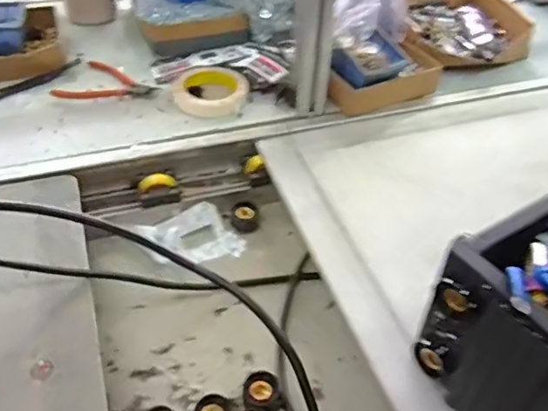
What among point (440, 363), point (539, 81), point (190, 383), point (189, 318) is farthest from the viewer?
point (539, 81)

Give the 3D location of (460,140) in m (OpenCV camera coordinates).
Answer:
(0.267, -0.093, 0.786)

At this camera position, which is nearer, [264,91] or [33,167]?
[33,167]

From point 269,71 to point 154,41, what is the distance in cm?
19.3

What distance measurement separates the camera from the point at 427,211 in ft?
2.227

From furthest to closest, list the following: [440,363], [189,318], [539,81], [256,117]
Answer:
[539,81], [256,117], [189,318], [440,363]

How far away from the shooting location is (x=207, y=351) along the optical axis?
62.0 cm

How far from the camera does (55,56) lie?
84.3 cm

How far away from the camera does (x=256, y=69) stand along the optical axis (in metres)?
0.852

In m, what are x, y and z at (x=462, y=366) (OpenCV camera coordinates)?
(0.155, 0.132, 0.458)

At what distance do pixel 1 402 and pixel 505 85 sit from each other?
0.820 metres

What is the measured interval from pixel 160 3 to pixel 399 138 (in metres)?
0.438

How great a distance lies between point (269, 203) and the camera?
775 millimetres

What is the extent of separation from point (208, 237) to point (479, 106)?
0.460 m

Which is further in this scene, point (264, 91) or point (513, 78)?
point (513, 78)

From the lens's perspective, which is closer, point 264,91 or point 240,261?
point 240,261

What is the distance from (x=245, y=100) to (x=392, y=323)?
0.397m

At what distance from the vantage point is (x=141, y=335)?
627mm

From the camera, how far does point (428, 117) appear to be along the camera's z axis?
0.825 meters

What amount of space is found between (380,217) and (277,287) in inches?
5.97

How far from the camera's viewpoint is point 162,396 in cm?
57.8

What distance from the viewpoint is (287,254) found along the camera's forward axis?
721 mm

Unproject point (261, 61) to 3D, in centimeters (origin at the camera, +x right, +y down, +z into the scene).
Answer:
(-2.0, -22.6, 86.0)
